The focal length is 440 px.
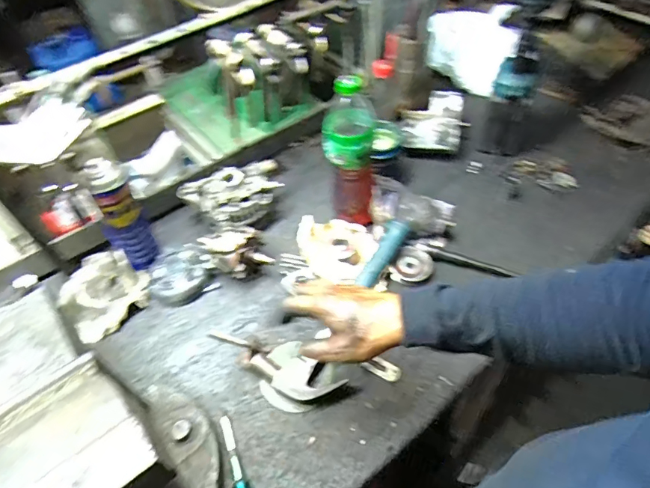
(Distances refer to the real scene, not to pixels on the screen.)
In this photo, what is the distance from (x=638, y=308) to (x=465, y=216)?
1.451 feet

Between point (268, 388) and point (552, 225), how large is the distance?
0.567m

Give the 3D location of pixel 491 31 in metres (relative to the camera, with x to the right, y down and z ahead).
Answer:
(0.380, -0.483, 0.996)

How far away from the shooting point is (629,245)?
2.519 ft

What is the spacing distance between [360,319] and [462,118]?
583 millimetres

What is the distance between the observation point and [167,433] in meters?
0.544

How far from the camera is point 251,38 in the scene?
630mm

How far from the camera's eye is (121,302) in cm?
69.5

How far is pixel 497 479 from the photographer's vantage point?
0.379m

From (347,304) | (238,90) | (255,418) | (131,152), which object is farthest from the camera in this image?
(131,152)

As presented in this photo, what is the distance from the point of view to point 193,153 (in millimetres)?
1143

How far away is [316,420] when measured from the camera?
59.3 cm

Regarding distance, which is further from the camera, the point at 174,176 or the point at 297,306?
the point at 174,176

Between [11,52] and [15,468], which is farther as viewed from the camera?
[11,52]

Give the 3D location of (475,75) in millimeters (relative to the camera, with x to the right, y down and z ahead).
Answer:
(391, -437, 1138)

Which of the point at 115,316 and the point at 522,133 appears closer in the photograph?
the point at 115,316

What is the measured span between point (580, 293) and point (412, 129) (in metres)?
0.525

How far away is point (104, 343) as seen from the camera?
0.668 metres

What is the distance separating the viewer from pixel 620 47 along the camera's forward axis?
1.069m

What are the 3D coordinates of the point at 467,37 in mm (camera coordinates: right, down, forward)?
(341, -494, 1045)

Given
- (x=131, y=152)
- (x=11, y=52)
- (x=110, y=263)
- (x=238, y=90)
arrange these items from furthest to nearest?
1. (x=131, y=152)
2. (x=11, y=52)
3. (x=110, y=263)
4. (x=238, y=90)

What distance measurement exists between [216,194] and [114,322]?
25.7cm

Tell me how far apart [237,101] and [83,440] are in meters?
0.511
